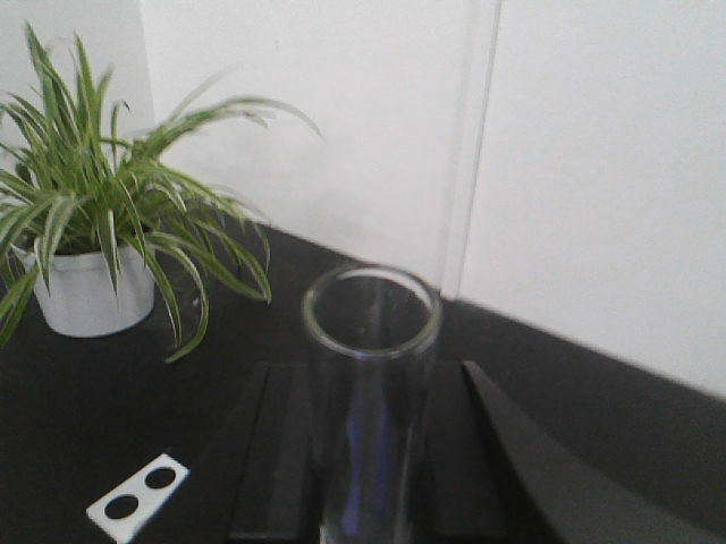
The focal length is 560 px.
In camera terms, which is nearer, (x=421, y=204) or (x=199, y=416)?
(x=199, y=416)

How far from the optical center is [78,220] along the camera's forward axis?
66.0 cm

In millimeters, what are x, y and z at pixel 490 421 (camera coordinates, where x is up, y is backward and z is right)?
(-26, -89, 20)

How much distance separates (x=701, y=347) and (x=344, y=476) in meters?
0.747

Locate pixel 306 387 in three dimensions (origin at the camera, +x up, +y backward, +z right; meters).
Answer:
(-0.025, -0.104, -0.011)

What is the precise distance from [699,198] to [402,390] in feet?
2.257

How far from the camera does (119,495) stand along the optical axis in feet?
1.389

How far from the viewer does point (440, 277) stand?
893 millimetres

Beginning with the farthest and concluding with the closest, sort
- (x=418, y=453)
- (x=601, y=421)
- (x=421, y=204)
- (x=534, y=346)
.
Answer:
(x=421, y=204), (x=534, y=346), (x=601, y=421), (x=418, y=453)

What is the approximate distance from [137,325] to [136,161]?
0.760 ft

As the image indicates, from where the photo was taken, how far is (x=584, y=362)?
0.775 meters

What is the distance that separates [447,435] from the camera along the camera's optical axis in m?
0.093

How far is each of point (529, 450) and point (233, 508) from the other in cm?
4.2

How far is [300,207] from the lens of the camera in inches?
40.12

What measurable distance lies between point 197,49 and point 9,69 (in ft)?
1.006

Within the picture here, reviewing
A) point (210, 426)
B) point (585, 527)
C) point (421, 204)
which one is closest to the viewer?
point (585, 527)

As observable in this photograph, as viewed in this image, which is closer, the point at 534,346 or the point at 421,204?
the point at 534,346

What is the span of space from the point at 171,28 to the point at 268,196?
36.1 centimetres

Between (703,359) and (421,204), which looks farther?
(421,204)

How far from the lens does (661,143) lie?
657 mm

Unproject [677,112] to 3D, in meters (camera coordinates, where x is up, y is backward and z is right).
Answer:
(0.159, -0.638, 0.349)

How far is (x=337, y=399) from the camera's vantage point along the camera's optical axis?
87 millimetres

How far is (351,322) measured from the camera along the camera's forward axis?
0.105 metres
